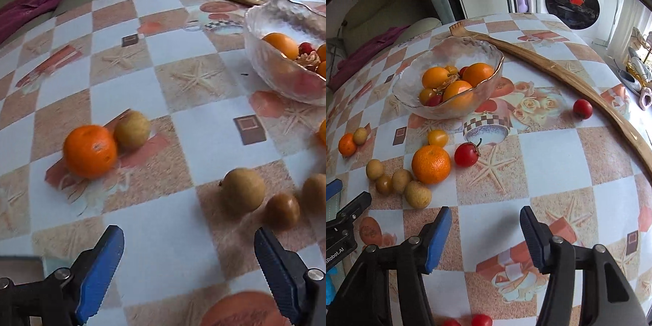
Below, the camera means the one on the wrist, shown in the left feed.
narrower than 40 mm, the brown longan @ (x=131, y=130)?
Yes.

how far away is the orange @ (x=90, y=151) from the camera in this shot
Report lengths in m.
Roughly 0.13 m.

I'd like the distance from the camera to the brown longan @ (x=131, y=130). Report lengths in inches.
Roughly 6 in.

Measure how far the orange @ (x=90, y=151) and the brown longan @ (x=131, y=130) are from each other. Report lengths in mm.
Roughly 30 mm.

